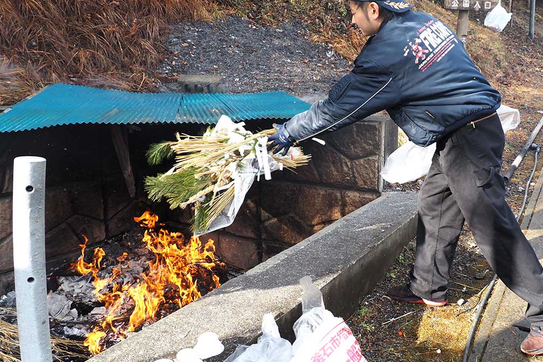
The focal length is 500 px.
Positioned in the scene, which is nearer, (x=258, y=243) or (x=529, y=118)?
(x=258, y=243)

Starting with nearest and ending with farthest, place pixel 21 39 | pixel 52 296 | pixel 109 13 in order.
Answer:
1. pixel 52 296
2. pixel 21 39
3. pixel 109 13

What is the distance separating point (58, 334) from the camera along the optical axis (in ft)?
11.9

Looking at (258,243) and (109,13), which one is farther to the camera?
(109,13)

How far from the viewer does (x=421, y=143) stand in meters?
2.70

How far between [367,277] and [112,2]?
18.3ft

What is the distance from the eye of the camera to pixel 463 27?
9816mm

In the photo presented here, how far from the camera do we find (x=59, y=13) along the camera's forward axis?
6305 mm

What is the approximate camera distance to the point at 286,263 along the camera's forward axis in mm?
3077

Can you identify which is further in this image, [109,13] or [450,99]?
[109,13]

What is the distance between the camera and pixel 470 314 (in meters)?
3.16

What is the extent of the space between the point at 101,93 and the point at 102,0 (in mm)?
3620

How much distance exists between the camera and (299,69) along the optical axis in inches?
275

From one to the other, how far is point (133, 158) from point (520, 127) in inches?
260

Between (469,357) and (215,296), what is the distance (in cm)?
144

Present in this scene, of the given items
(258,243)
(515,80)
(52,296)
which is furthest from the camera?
(515,80)

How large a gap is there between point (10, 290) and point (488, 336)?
3.49 m

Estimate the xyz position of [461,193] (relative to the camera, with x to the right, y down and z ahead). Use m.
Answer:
(1.07, 0.07, 2.76)

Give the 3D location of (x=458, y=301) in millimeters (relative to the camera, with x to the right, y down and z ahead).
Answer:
(1262, 809, 3312)

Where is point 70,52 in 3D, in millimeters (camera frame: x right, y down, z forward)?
(-2327, -1488, 5811)

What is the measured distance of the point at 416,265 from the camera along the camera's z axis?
329 cm

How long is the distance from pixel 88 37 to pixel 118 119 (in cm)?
328

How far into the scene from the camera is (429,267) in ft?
10.5
